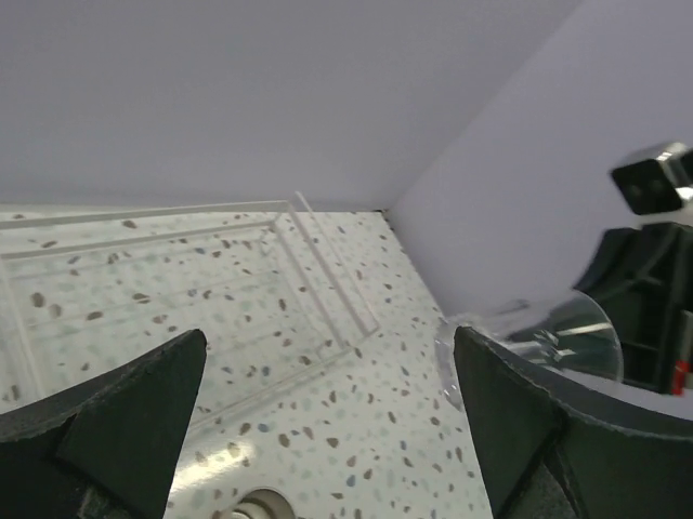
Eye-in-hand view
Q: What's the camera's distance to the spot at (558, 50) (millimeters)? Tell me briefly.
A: The spot at (558, 50) lies at roughly 790 millimeters from the camera.
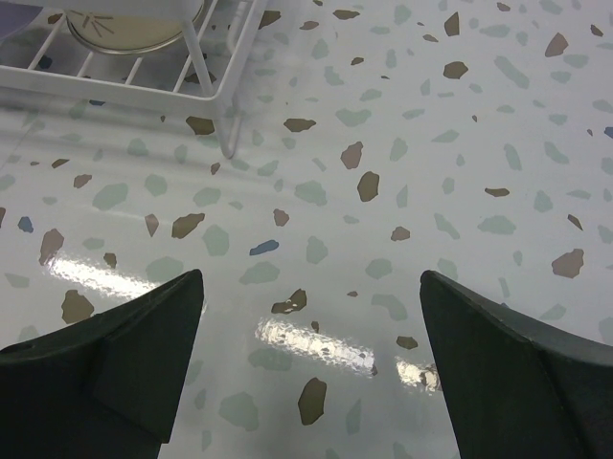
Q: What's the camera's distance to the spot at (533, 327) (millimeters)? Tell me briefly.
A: The spot at (533, 327) lies at roughly 89 millimeters from the camera.
